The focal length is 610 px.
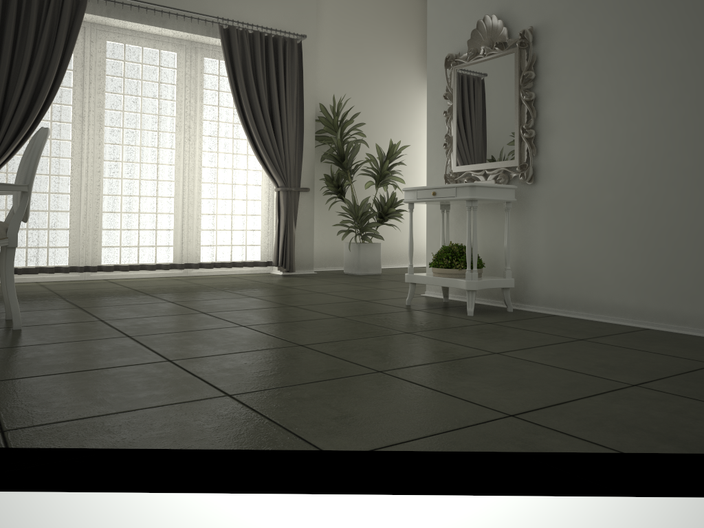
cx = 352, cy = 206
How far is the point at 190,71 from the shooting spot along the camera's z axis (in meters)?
6.16

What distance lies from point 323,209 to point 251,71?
1.94 m

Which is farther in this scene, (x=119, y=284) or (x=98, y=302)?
(x=119, y=284)

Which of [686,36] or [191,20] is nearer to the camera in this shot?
[686,36]

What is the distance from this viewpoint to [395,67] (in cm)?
811

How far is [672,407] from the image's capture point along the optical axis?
5.92 feet

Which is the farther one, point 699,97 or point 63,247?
point 63,247

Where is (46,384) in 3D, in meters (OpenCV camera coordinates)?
(-1.01, 0.59, 2.00)

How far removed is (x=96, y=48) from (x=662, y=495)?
5677 millimetres

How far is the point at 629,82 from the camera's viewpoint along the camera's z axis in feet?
11.2

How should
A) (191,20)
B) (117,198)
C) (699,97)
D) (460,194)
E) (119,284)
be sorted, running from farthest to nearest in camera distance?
(191,20) → (117,198) → (119,284) → (460,194) → (699,97)

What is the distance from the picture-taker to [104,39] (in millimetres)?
5677

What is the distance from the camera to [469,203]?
3703 millimetres

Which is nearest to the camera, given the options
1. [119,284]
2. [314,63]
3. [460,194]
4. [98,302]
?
[460,194]

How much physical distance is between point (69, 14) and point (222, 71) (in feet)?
5.06

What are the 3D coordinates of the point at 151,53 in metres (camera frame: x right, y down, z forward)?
(-1.97, -1.50, 5.95)

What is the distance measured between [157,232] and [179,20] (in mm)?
2164

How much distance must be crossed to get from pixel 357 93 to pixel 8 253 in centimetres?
530

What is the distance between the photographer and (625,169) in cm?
340

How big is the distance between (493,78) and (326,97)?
3.60 meters

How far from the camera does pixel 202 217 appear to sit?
6.23 metres

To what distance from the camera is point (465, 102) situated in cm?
437

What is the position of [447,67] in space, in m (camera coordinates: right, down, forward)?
(0.72, -1.05, 4.56)
